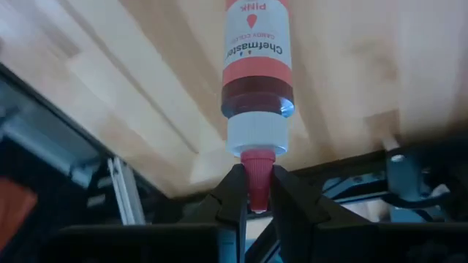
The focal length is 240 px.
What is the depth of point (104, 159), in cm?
31.4
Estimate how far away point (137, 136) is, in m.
0.278
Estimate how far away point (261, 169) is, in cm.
10.0
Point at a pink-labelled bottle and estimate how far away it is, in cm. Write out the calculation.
Pixel: (257, 107)
Edge pixels: (221, 106), (294, 106)
Span in pixels = 294 - 221 = 73 px
True span ≈ 3.3 cm
Depth = focal length · true span / span in pixels = 240 · 3.3 / 73 = 10.8 cm
